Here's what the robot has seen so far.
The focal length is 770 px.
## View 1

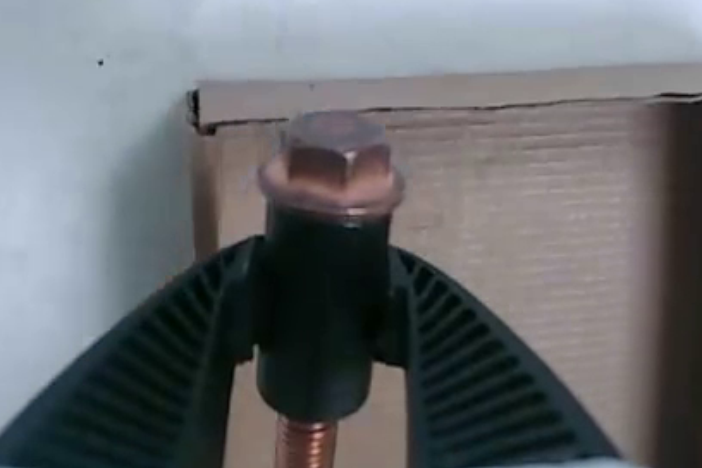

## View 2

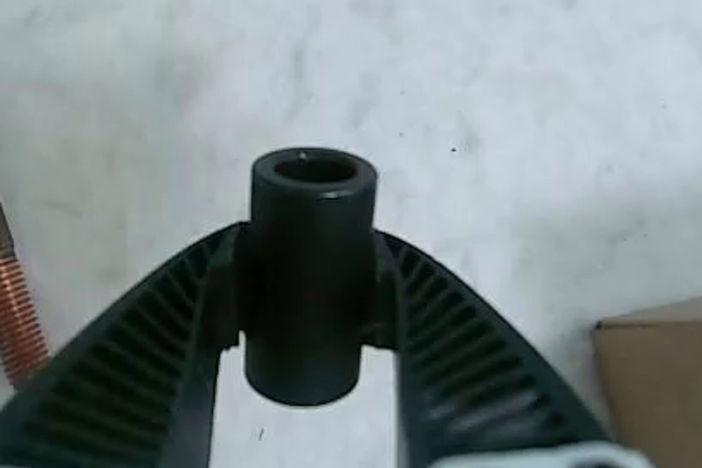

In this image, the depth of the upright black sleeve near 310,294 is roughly 12 cm.
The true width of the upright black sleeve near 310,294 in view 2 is 2 cm.
